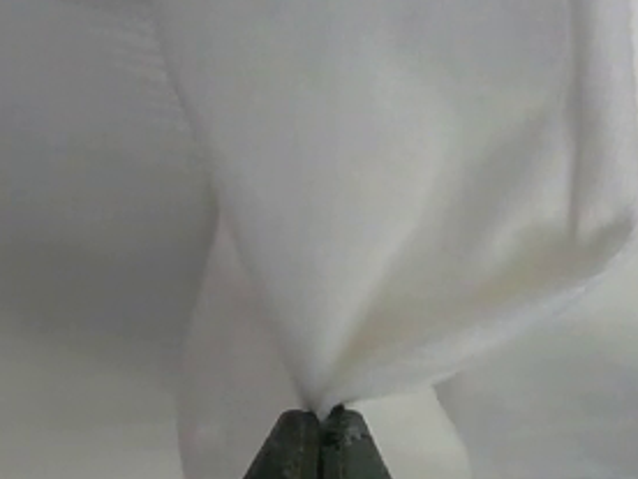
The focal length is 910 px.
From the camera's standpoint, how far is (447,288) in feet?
0.58

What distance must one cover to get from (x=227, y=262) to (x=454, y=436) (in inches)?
3.41

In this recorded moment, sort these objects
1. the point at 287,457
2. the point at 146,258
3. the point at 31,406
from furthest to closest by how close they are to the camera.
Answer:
the point at 31,406 > the point at 146,258 > the point at 287,457

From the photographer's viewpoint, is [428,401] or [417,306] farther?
[428,401]

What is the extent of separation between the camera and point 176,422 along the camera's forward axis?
24.3 centimetres

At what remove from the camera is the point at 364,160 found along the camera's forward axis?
0.568 ft

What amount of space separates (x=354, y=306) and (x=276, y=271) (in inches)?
0.61

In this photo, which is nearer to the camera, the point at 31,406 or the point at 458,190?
the point at 458,190

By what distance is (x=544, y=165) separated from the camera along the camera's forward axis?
0.611 feet

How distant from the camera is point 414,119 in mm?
177

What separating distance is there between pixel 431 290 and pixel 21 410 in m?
0.12

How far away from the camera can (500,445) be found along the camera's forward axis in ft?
0.83

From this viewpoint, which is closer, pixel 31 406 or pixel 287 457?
pixel 287 457

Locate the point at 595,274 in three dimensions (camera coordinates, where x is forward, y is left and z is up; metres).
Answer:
(0.199, -0.061, -0.008)

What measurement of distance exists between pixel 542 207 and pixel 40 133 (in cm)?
10.6

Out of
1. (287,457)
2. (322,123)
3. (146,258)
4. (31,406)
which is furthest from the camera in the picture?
(31,406)

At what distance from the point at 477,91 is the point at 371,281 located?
0.04 m

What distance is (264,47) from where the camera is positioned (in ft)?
0.56

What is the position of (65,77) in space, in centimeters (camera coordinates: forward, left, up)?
(18.4, 5.1, 3.2)

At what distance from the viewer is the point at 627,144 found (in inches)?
7.45

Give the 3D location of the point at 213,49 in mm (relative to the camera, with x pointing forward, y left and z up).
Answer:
(174, 20, 35)

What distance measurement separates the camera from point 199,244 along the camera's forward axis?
209mm
